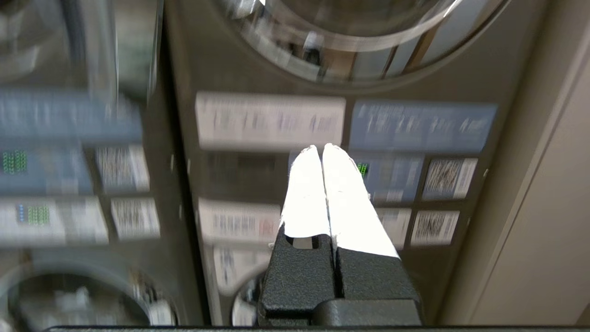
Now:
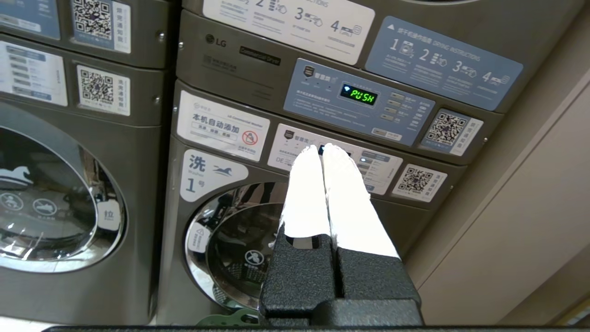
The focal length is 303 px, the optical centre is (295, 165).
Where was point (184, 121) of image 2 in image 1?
[206, 223]
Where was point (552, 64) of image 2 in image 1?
[526, 92]
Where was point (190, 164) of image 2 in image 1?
[220, 257]
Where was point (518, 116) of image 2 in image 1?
[511, 143]
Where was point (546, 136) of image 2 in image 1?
[543, 158]
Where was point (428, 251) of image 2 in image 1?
[467, 280]
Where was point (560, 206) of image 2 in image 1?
[586, 216]
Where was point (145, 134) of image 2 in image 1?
[177, 243]
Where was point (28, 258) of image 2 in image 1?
out of view
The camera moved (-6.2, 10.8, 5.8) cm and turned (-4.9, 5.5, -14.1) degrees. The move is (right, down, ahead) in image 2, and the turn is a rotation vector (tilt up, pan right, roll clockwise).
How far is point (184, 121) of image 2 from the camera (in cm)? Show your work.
In image 1: (206, 223)
Lens distortion: small
With the camera's turn undone = (206, 223) rotated by (4.9, -5.5, 14.1) degrees = (166, 171)
Shift in y = 171 − 121 = 50 px
Pixels from centre = 171 − 165 = 6 px
Depth = (focal length × move down − pixels from centre × move ahead) ÷ shift = (303 × 10.8 − 6 × 5.8) ÷ 50 = (3272.4 − 34.8) ÷ 50 = 3237.6 ÷ 50 = 64.8 cm
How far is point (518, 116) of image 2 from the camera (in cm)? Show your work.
In image 1: (511, 143)
Lens distortion: small
With the camera's turn undone = (511, 143) rotated by (4.9, -5.5, 14.1) degrees = (472, 166)
Shift in y = 166 − 116 = 50 px
Pixels from centre = 166 − 165 = 1 px
Depth = (focal length × move down − pixels from centre × move ahead) ÷ shift = (303 × 10.8 − 1 × 5.8) ÷ 50 = (3272.4 − 5.8) ÷ 50 = 3266.6 ÷ 50 = 65.3 cm
